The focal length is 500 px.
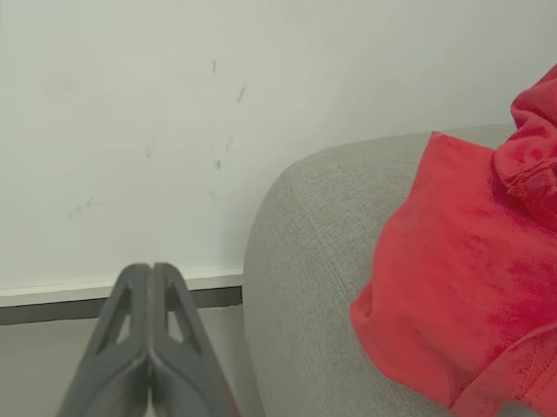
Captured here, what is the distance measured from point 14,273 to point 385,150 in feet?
1.71

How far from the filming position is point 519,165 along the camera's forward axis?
0.895 feet

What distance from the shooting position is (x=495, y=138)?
49.2 cm

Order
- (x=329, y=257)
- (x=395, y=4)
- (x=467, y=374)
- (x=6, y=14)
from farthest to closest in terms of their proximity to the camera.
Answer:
(x=395, y=4)
(x=6, y=14)
(x=329, y=257)
(x=467, y=374)

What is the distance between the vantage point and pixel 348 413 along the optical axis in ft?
1.02

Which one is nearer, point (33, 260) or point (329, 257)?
point (329, 257)

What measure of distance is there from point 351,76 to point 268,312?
0.31m

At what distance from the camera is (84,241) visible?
0.65 m

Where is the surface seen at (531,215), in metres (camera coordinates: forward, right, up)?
(0.267, 0.120, -0.004)

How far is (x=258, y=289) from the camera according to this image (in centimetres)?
50.0

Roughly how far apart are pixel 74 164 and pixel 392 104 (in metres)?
0.40

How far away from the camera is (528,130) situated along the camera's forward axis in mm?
305

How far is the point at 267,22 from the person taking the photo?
1.876 feet

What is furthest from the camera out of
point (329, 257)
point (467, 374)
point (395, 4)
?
point (395, 4)

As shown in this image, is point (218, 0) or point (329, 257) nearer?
point (329, 257)

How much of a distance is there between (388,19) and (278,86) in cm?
13.6

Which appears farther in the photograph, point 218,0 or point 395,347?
point 218,0

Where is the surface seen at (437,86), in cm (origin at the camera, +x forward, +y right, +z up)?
(65.5, 18.4, 14.4)

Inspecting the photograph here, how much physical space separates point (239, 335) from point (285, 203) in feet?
1.00

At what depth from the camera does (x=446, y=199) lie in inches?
11.08

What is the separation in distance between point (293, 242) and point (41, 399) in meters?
0.43

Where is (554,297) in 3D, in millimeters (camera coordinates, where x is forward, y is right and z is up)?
(238, 119, -40)

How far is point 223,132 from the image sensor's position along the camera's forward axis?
62.1 cm
